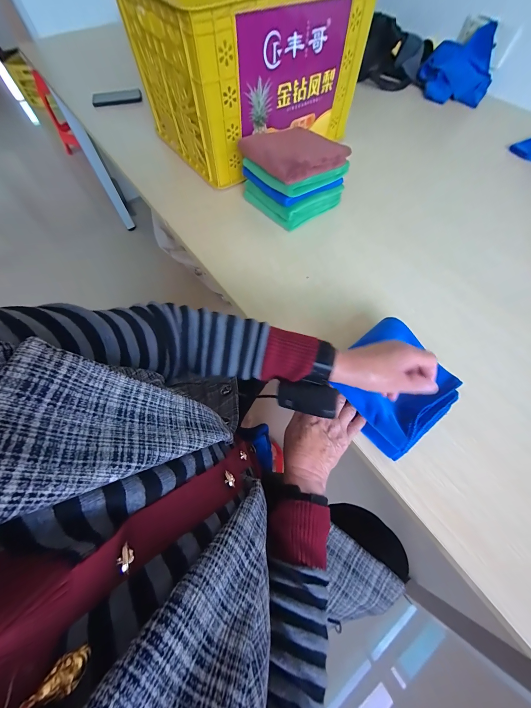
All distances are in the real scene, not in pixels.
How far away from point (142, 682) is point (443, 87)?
1.656 meters

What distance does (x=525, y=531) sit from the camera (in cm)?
35.3

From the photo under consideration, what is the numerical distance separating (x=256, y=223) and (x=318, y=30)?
0.417 m

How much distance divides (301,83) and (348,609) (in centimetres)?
107.4

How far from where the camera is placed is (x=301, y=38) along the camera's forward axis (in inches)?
21.74

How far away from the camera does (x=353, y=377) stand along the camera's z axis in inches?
12.05

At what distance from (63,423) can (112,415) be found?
2.8 cm

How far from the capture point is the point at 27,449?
0.405 ft

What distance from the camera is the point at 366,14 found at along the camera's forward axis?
2.015ft

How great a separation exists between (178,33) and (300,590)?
901 mm

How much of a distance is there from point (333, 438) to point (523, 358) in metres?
0.397

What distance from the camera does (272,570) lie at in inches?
10.74

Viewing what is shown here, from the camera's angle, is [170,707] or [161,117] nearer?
[170,707]

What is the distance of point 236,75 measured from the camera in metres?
0.530

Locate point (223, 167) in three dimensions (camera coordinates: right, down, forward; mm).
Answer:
(-107, -470, 643)

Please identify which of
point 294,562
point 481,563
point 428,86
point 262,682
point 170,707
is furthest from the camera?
point 428,86

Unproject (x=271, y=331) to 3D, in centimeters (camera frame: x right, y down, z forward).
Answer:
(0.7, -2.8, 31.4)

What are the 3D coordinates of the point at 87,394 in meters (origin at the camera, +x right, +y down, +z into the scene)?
(-0.113, 0.026, 0.162)

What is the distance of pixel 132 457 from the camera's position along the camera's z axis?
0.160 meters

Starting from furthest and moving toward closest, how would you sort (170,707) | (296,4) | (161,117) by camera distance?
1. (161,117)
2. (296,4)
3. (170,707)

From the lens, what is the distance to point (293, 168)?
0.485 metres

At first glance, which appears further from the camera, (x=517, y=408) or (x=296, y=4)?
(x=296, y=4)

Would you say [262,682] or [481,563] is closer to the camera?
[262,682]
